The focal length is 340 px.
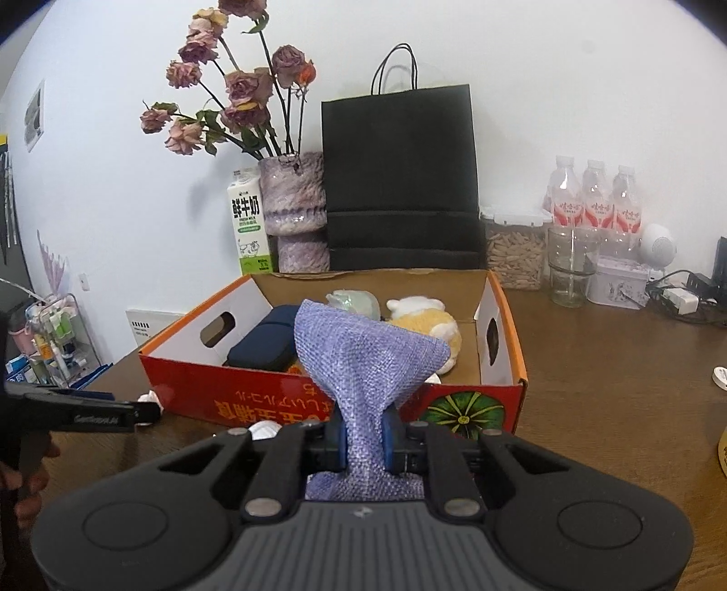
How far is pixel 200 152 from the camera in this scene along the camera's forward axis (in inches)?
27.77

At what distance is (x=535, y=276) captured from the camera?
1.608 feet

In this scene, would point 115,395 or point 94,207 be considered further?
point 94,207

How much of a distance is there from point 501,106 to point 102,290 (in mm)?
1542

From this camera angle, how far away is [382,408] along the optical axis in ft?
0.379

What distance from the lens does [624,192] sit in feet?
1.392

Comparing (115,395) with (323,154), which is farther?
(323,154)

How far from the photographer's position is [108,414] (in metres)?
0.168

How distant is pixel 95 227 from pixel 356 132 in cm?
117.4

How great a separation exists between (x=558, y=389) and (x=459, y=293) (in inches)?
6.83

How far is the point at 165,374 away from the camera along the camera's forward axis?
0.878 ft

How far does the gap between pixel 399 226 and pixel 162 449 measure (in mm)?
454

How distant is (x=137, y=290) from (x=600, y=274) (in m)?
1.331

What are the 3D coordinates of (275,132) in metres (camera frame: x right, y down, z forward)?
(-0.150, -0.327, 0.486)

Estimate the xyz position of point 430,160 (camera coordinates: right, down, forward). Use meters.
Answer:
(0.100, -0.251, 0.458)

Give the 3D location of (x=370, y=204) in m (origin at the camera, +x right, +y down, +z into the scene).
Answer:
(0.010, -0.202, 0.527)

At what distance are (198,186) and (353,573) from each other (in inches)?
36.41

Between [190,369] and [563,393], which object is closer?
[190,369]

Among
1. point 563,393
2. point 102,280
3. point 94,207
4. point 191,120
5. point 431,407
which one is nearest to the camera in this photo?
point 431,407

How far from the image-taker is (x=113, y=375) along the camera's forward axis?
37.9 cm

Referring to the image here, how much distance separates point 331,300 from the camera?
15.01 inches

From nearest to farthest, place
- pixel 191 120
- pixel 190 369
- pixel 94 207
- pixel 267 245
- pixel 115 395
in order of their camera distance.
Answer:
pixel 190 369 → pixel 115 395 → pixel 191 120 → pixel 267 245 → pixel 94 207

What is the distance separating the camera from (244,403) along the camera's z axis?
0.254 metres
